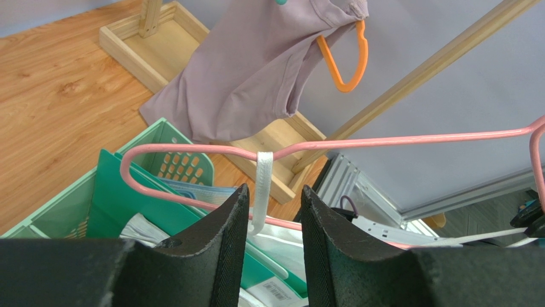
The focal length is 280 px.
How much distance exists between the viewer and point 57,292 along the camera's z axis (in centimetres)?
3.0

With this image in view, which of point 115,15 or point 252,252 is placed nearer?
point 252,252

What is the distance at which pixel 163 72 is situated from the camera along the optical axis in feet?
2.226

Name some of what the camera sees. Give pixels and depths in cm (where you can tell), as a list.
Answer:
- orange hanger (347, 87)
- pink hanger (383, 142)
- white strap (263, 179): 15.5 cm

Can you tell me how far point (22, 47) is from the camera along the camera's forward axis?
549mm

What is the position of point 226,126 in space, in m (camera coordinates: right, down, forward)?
(-0.101, -0.059, 0.559)

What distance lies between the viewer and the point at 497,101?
1.884ft

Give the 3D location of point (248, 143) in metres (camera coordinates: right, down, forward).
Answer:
(-0.071, -0.031, 0.708)

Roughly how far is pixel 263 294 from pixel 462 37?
438 millimetres

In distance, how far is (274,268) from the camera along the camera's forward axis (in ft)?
0.885

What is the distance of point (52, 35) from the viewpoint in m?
0.589

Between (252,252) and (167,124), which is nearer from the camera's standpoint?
(252,252)

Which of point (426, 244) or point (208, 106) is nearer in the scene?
point (426, 244)

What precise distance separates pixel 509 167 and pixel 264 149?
0.588 m

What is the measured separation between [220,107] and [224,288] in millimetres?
510

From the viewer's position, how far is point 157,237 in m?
0.287

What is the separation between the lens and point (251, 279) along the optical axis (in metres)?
0.288

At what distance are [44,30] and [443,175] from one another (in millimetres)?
1014
